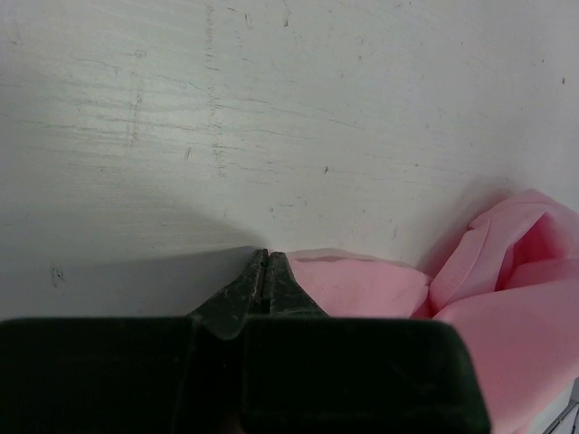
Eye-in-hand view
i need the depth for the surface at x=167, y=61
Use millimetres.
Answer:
Looks like 114 mm.
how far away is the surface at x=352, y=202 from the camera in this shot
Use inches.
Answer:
Roughly 7.1 in.
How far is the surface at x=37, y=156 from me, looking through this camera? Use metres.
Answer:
Roughly 0.099 m from the viewpoint.
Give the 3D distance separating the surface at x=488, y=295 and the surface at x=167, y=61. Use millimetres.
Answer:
Roughly 211 mm in a straight line.
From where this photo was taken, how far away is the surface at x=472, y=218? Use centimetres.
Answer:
The depth is 26.4 cm.
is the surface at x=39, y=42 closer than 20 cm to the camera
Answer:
Yes.
